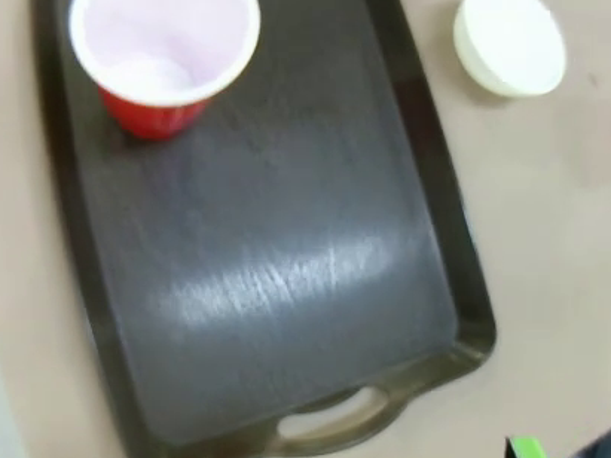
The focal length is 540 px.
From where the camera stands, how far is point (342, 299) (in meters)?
0.398

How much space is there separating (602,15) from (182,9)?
522 millimetres

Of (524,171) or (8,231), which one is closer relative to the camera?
(8,231)

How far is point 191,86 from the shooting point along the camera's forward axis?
14.46 inches

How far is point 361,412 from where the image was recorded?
390 millimetres

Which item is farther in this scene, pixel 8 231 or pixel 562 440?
pixel 562 440

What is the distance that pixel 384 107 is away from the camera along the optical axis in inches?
17.03

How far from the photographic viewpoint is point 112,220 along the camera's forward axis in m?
0.352

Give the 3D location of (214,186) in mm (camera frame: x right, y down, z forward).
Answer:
(-64, -30, 379)

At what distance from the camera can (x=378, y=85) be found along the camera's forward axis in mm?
434

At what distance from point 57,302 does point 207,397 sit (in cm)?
12.2

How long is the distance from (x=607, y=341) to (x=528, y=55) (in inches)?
11.48

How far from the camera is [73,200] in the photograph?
338 millimetres

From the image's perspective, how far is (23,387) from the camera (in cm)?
31.5

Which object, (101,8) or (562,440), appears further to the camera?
(562,440)

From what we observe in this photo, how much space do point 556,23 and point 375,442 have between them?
0.476 m

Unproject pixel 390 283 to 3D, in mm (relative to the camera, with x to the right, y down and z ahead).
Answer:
(65, 42, 412)

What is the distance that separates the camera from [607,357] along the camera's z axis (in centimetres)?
47.6

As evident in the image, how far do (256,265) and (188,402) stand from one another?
0.354 feet

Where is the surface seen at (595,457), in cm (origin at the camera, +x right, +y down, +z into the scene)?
(38.6, 30.0, 60.1)

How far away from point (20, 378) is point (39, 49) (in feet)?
0.737
